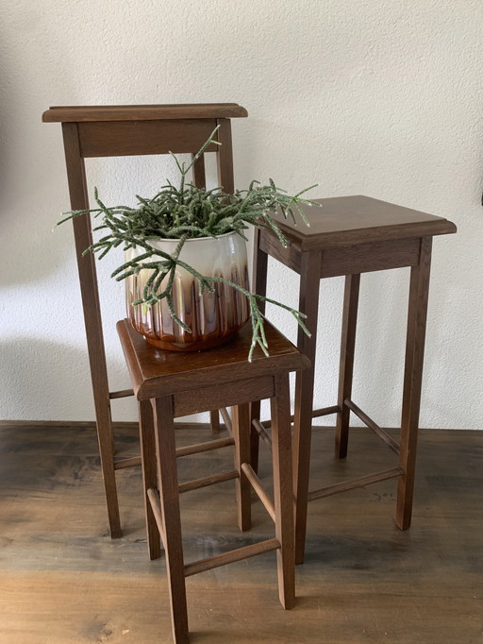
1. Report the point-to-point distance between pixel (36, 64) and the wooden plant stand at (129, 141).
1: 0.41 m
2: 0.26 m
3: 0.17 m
2: 0.26 m
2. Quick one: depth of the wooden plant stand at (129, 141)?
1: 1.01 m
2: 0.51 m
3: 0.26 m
1: 1.01 m
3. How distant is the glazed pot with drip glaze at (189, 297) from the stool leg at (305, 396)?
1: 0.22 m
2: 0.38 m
1: 0.22 m
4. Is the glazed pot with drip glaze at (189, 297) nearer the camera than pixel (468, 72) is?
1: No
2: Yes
2: Yes
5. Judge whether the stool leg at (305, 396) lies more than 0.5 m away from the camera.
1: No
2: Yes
2: Yes
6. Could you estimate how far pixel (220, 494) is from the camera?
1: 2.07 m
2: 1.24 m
2: 1.24 m
